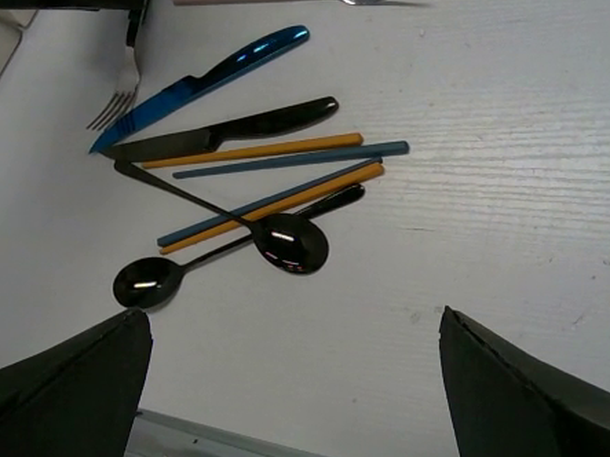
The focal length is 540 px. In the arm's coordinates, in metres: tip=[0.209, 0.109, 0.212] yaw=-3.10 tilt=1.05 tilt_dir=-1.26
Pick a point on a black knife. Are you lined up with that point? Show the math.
Black knife: at (237, 130)
Going straight down, the gripper lands at: (444, 319)
Offset right in the picture ≈ -0.150 m
Offset up in the picture ≈ 0.138 m
Picture right, in the arm's axes = (cos(yaw), sin(yaw)) = (cos(-3.10), sin(-3.10)) = (-0.999, -0.042)
Picture up, in the arm's axes = (-sin(yaw), cos(yaw)) = (0.042, -0.999)
Move = offset right × picture right + offset up × picture up = -0.150 × (-0.999, -0.042) + 0.138 × (0.042, -0.999) = (0.156, -0.132) m
New position = tip + move = (0.209, 0.109) + (0.156, -0.132) = (0.365, -0.023) m
Distance to move = √(0.156² + (-0.132)²) = 0.204 m
Lined up (within 0.02 m)? 0.204 ≥ 0.02, so no
